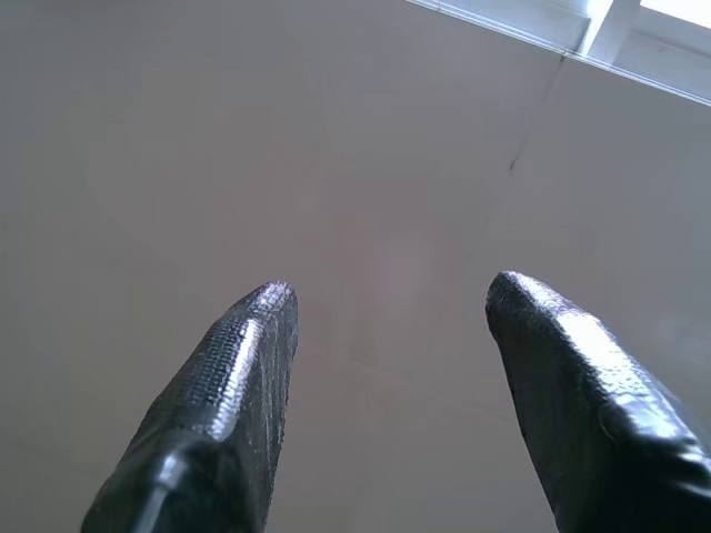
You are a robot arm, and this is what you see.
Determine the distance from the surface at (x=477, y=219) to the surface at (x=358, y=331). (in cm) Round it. 13 cm
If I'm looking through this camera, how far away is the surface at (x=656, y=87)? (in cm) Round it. 28 cm
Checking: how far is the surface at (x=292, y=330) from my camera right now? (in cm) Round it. 10 cm
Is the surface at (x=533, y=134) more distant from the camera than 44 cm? nope
